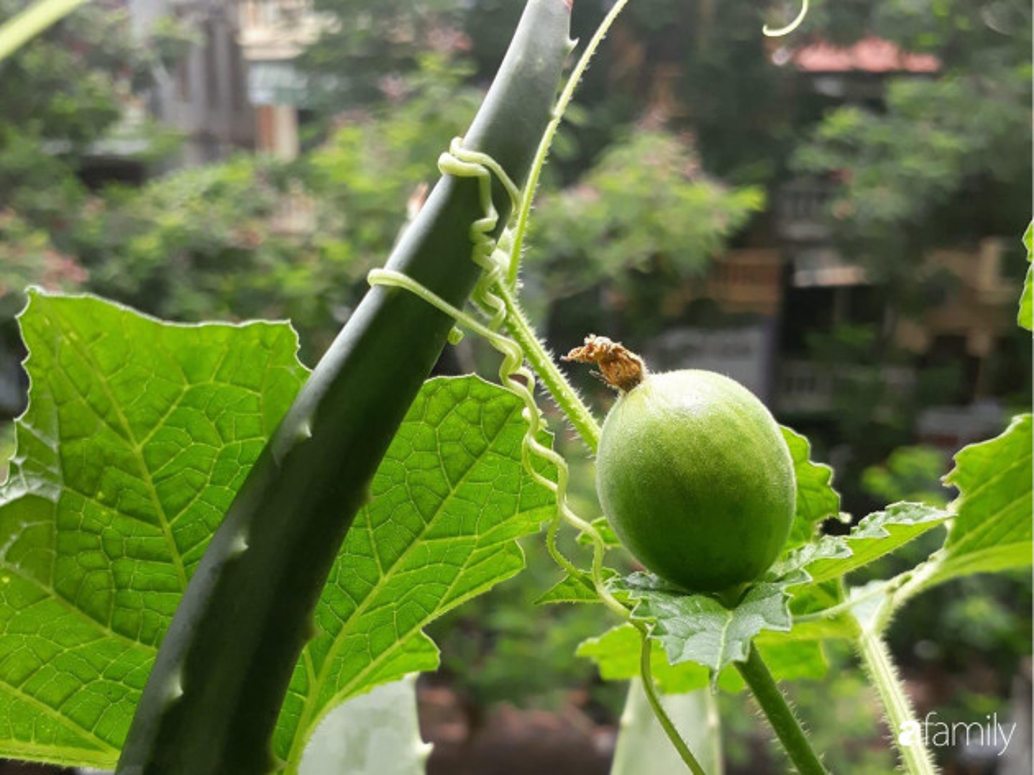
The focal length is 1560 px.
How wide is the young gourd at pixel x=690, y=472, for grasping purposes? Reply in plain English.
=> I'd estimate 3.6 cm.
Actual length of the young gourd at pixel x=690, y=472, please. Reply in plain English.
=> I'd say 5.3 cm.
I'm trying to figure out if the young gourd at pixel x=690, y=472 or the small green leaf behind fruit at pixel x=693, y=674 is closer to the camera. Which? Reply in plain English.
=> The closer one is the young gourd.
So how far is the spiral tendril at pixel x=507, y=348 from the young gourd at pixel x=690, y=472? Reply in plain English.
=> It comes to 4.2 cm.
